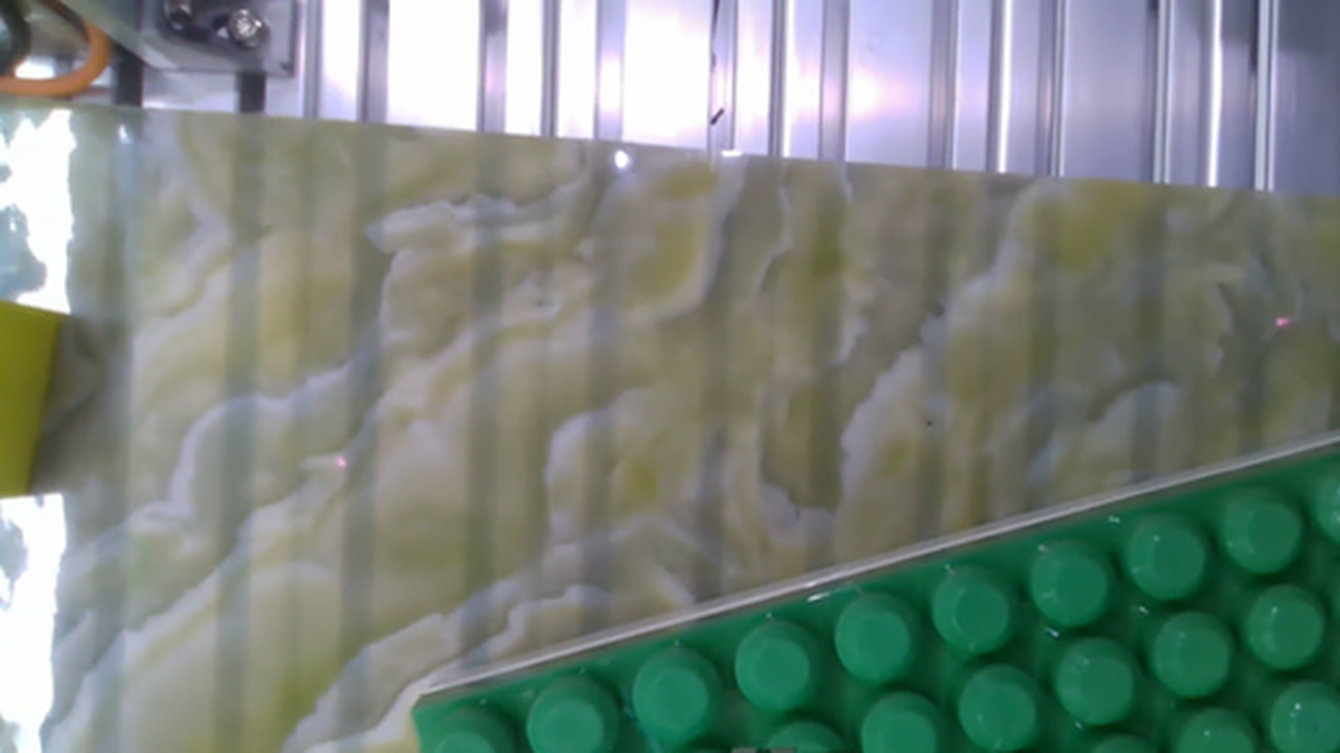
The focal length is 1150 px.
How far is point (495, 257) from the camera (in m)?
0.402
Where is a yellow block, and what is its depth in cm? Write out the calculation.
Location: (6, 331)
Edge pixels: (10, 303), (10, 495)
Apparent span = 495 - 303 = 192 px
Physical span ≈ 6.3 cm
Depth = focal length × physical span / apparent span = 1150 × 6.3 / 192 = 37.7 cm
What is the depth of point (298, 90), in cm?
39.6
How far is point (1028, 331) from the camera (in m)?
0.423
